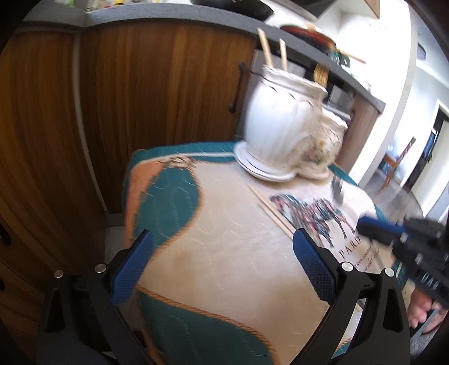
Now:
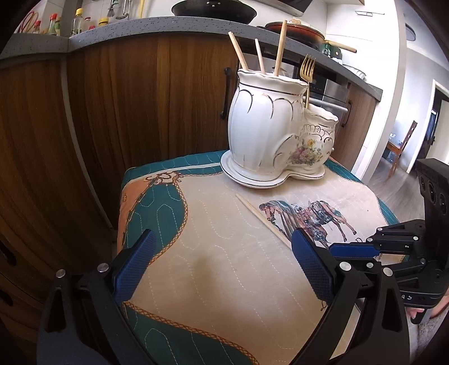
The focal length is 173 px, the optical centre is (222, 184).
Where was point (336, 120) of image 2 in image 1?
[346, 126]
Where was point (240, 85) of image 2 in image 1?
[267, 82]
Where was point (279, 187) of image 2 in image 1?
[289, 182]
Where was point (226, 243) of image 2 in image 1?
[241, 230]
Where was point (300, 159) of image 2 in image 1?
[310, 158]
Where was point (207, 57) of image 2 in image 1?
[224, 50]
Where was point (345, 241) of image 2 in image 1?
[345, 238]
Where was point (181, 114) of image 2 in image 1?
[191, 103]
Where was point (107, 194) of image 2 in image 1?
[106, 176]
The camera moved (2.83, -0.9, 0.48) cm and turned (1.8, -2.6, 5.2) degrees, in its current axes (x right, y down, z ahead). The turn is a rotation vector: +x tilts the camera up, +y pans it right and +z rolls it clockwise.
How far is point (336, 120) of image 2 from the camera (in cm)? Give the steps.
Match in image 1: (346, 126)
Lens distortion: too large to triangulate
Depth by eye ≈ 19.6 cm
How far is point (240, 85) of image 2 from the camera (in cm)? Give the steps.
Match in image 1: (267, 82)
Lens distortion: too large to triangulate
Depth by eye ≈ 17.4 cm
